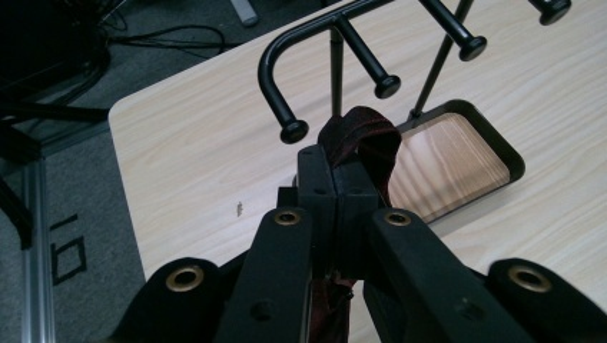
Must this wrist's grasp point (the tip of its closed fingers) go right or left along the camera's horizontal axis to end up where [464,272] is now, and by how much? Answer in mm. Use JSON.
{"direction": "right", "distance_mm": 21}

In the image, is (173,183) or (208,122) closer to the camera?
(173,183)

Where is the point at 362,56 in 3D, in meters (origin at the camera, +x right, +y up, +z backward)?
(0.028, 0.055, -0.148)

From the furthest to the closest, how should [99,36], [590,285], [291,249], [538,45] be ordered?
[99,36]
[538,45]
[590,285]
[291,249]

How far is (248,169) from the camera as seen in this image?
344mm

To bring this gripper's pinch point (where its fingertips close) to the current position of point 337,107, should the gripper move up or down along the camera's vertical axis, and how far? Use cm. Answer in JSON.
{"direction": "up", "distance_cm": 4.9}

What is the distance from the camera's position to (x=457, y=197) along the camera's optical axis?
0.294 m

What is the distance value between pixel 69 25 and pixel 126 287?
1.021 meters

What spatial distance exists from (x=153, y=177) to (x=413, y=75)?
32.7cm

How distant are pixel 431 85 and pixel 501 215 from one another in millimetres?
142

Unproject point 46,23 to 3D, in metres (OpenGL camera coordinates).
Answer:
(-0.948, 0.548, -1.139)

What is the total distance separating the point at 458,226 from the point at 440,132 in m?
0.098

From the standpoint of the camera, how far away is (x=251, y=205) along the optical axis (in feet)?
1.068

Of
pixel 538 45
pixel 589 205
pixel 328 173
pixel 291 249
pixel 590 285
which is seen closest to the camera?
pixel 291 249

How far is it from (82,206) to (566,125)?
50.98 inches

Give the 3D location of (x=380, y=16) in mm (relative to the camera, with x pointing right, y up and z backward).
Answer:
(104, 211, -419)

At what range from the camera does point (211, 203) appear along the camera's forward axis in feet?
1.088

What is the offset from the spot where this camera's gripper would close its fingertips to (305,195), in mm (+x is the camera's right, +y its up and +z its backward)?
(-9, -5, 25)

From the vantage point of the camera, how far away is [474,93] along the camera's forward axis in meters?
0.351

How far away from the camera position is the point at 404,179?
0.307 metres

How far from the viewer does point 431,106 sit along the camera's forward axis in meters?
0.351

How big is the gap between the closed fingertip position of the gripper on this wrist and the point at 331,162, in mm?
7

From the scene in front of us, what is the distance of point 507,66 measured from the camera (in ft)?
1.185

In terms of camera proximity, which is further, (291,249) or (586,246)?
(586,246)

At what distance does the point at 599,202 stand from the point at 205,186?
0.386 m

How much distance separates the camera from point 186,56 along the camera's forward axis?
1.306 metres

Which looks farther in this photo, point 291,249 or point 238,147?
point 238,147
